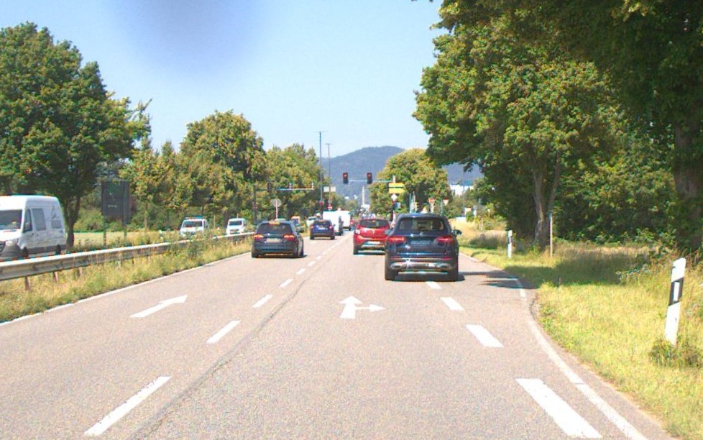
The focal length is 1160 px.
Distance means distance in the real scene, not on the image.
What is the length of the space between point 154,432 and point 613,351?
19.1 ft

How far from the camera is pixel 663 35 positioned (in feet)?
78.5

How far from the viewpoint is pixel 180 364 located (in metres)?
12.3

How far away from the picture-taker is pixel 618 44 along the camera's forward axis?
24.2m

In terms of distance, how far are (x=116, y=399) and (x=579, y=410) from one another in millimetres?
3893

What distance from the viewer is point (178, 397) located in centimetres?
1008

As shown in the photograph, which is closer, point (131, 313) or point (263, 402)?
point (263, 402)

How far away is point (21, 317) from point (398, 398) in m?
10.1

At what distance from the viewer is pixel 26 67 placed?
68.1 m

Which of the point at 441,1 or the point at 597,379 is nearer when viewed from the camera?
the point at 597,379

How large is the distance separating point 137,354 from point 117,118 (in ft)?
210

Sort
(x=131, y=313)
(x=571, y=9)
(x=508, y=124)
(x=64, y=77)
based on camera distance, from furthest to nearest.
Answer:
(x=64, y=77) > (x=508, y=124) > (x=571, y=9) > (x=131, y=313)

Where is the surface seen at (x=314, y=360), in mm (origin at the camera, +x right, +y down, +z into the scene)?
(-403, 1469, 12757)

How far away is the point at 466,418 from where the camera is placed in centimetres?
898

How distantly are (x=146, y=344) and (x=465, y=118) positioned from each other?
40.6 meters

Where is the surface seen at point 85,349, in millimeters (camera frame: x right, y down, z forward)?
(-3172, 1469, 13962)

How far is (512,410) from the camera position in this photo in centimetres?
941

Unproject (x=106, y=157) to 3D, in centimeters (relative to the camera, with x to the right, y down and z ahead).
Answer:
(-1495, -364, 7146)

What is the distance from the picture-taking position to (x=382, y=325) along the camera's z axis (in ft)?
56.4

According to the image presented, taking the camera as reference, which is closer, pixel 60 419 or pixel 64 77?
pixel 60 419

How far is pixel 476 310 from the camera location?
1988 centimetres

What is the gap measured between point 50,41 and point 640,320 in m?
61.4

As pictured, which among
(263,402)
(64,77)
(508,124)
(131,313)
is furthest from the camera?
(64,77)
